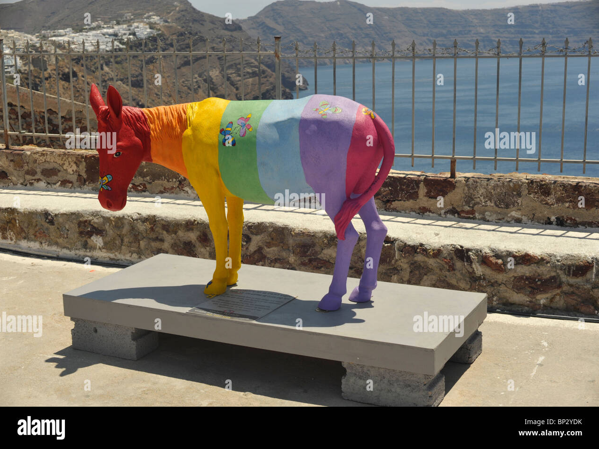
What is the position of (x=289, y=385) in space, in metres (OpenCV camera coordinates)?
(-0.07, 1.06, 4.15)

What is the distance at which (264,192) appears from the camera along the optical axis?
4152 mm

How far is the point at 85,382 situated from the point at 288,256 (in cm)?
245

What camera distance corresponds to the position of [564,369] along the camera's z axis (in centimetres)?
425

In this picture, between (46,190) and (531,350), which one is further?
(46,190)

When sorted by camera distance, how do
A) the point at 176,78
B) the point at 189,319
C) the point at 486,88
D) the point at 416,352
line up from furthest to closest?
the point at 486,88
the point at 176,78
the point at 189,319
the point at 416,352

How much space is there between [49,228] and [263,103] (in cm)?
395

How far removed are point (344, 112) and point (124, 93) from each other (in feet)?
36.9

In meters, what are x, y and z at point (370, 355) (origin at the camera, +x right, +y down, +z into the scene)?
(0.42, 0.77, 3.70)

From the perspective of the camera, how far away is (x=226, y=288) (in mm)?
4649

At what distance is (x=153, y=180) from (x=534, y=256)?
451 centimetres

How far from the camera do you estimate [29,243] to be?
7197 mm

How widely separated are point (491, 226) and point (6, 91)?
690 centimetres

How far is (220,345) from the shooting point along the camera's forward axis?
4879 mm

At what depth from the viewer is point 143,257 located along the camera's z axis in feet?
22.2

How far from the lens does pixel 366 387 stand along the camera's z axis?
3.83 metres

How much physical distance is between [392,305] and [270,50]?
398cm

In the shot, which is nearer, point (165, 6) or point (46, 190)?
point (46, 190)

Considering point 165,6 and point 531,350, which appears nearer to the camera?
point 531,350

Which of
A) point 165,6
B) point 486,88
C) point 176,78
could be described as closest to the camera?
point 176,78

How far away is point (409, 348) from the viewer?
11.7ft

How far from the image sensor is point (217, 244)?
4.47m

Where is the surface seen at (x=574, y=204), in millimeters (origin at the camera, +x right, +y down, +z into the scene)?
(2522, -186, 5769)
